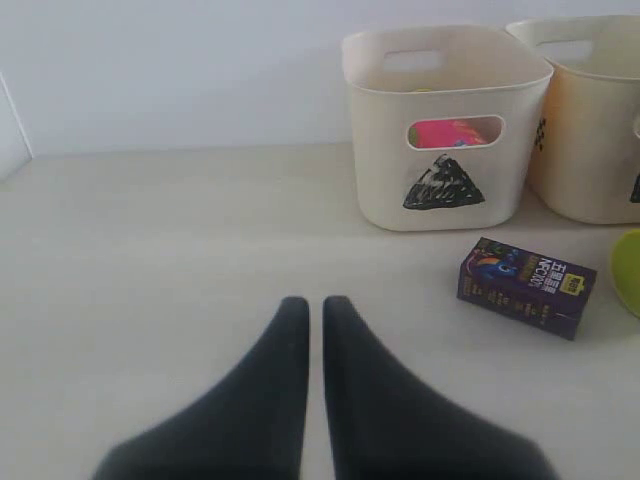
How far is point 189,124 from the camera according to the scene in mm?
701

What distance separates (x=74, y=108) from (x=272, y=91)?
0.922ft

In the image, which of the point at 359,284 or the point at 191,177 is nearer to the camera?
the point at 359,284

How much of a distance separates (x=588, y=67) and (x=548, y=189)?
0.746ft

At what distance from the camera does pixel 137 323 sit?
410 millimetres

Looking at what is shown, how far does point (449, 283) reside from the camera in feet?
1.382

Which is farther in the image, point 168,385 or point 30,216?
point 30,216

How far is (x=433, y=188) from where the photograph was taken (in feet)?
1.485

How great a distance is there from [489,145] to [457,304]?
0.139 meters

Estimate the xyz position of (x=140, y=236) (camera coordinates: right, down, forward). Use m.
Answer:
(-0.188, 0.020, 0.525)

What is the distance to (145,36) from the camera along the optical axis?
0.636 meters

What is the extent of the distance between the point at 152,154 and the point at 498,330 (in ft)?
1.762

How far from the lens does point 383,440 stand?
5.7 cm

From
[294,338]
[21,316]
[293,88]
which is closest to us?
[294,338]

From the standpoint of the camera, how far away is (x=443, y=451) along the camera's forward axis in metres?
0.054

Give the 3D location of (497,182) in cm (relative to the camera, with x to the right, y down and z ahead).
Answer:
(16.5, -3.2, 45.3)

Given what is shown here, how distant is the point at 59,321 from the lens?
1.374ft

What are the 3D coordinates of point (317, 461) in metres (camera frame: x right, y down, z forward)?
(0.000, 0.144, 0.294)

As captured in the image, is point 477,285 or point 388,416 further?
point 477,285

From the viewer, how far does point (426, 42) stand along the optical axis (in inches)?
24.27

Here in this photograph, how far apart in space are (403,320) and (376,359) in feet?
1.027

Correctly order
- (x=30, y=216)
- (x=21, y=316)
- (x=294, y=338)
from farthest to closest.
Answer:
(x=30, y=216) → (x=21, y=316) → (x=294, y=338)

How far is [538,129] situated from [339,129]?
0.906 ft
